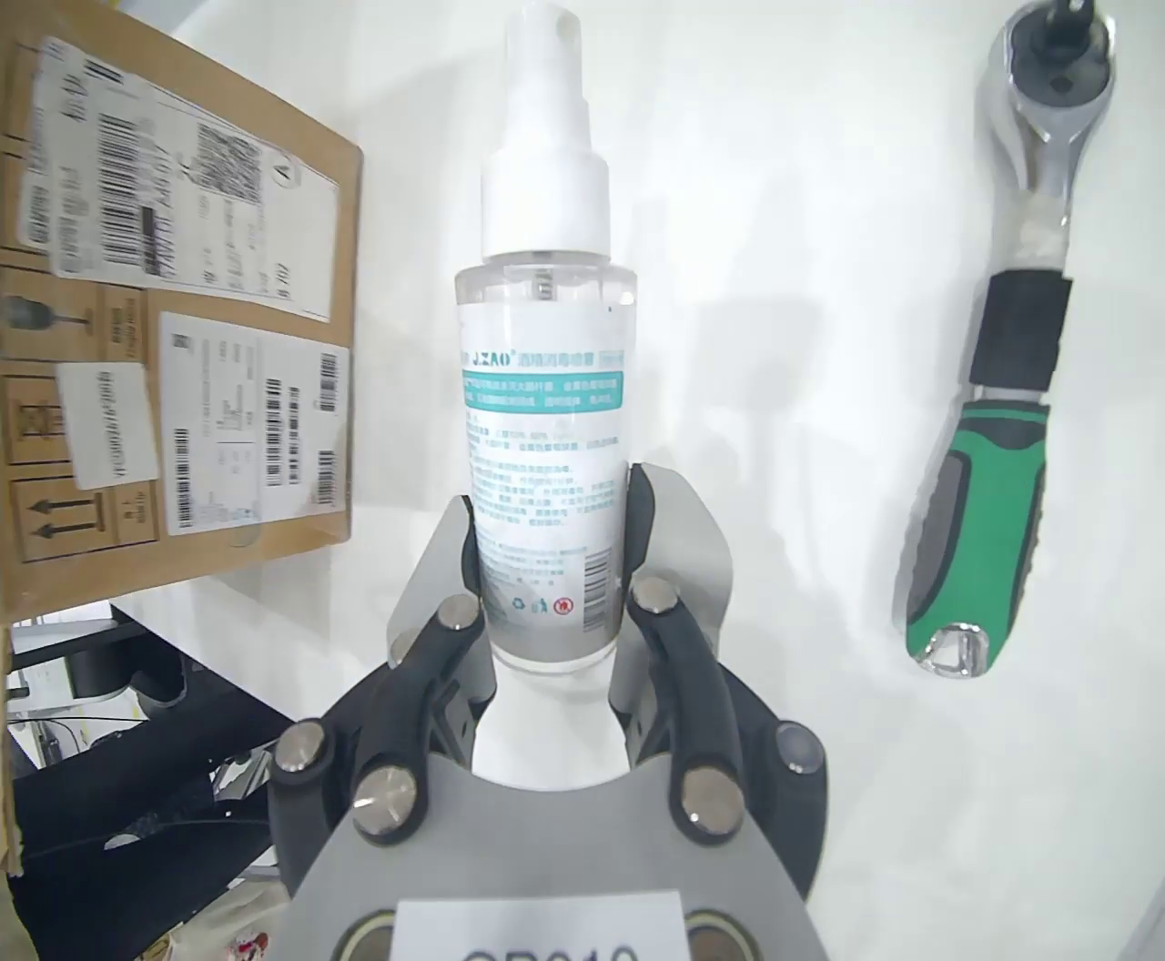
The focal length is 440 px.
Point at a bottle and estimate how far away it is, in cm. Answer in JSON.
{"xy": [548, 308], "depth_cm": 8.2}
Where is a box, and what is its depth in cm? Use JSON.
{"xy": [179, 215], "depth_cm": 17.4}
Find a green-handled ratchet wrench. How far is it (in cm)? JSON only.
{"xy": [952, 619], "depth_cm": 12.8}
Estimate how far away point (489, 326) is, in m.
0.086
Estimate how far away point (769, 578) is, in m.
0.176
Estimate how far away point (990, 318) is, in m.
0.124
